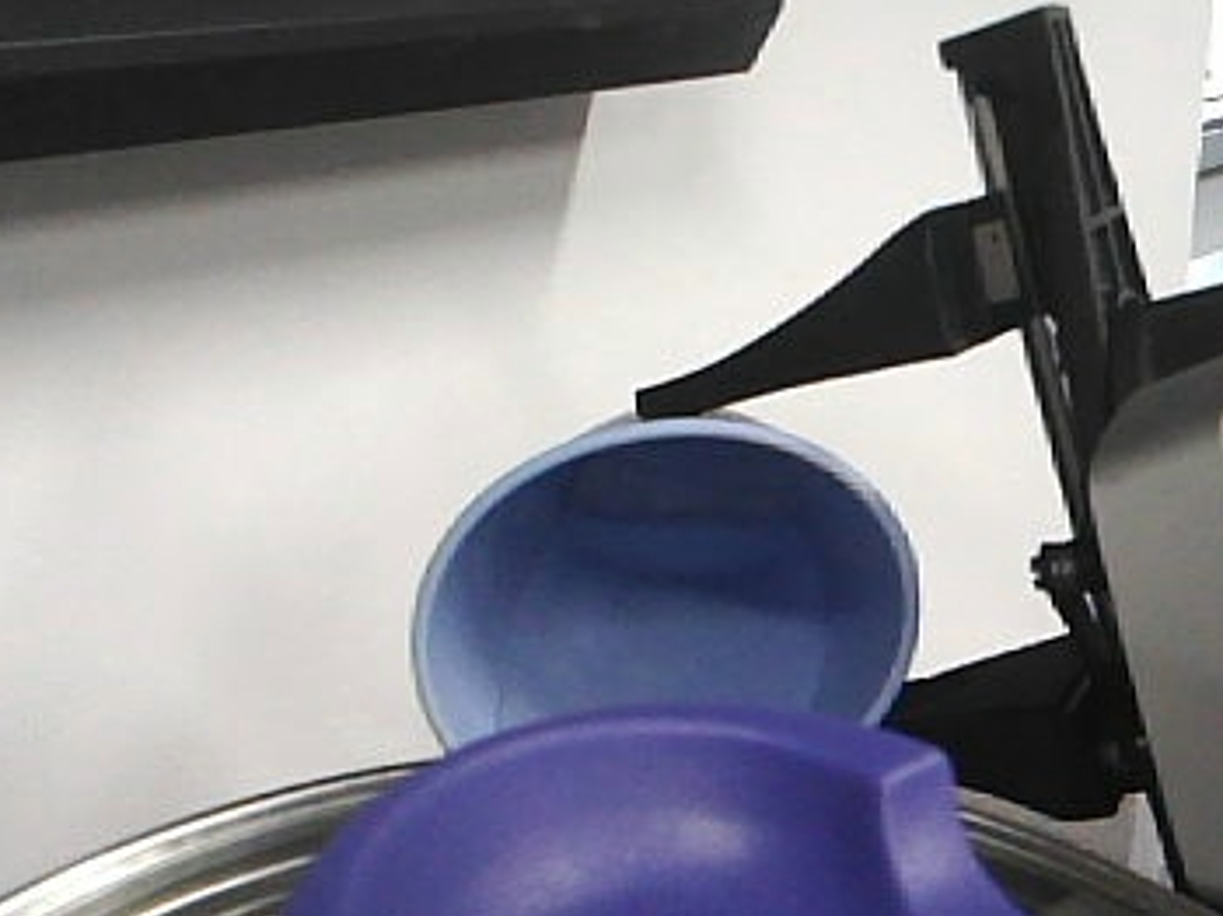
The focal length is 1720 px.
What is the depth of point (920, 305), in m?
0.291
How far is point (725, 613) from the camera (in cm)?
33.9
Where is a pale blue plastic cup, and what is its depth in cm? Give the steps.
Position in the image: (665, 561)
Opposite edges: (420, 590), (912, 562)
Size in the image = sqrt((912 - 420)**2 + (590 - 562)**2) = 493 px
True size ~ 8.8 cm
Depth = focal length * true size / size in the image = 1720 * 8.8 / 493 = 30.7 cm
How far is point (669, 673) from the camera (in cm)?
33.6
